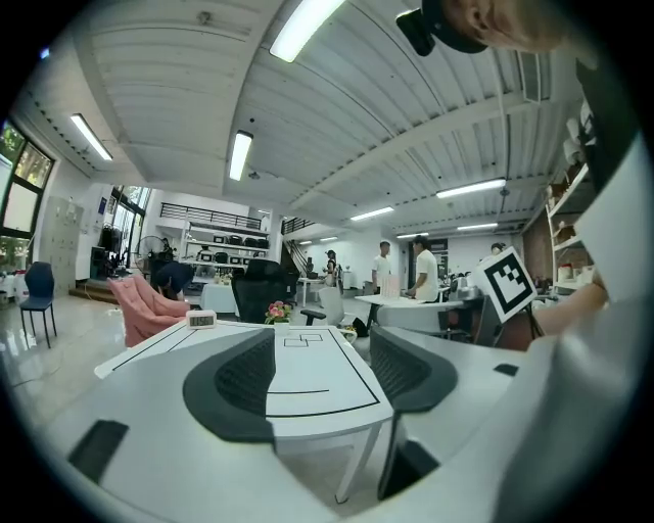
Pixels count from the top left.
The point at <239, 247>: less than 8 feet from camera?
Options: Yes | No

No

Depth of the point at <330, 187> from the viewer?
Options: 6.8 feet | 13.8 feet | 9.7 feet

9.7 feet

How far into the scene is the point at <304, 287>, counting from the camera?
Options: 30.5 feet | 13.1 feet | 20.0 feet | 8.5 feet

13.1 feet

Which one is more in the foreground, the point at <453, 226> or the point at <377, 143>?
Options: the point at <377, 143> | the point at <453, 226>

the point at <377, 143>

Estimate how far from the lens the point at <442, 238> is.
Options: 49.5 feet | 26.6 feet | 14.3 feet

14.3 feet

How far into the scene is the point at <405, 174>, counting from the camera?
Options: 5.2 feet | 8.0 feet

8.0 feet

Q: distance between the point at <377, 143> and the point at <304, 287>?
Options: 11.4 feet | 5.5 feet | 2.6 feet

11.4 feet

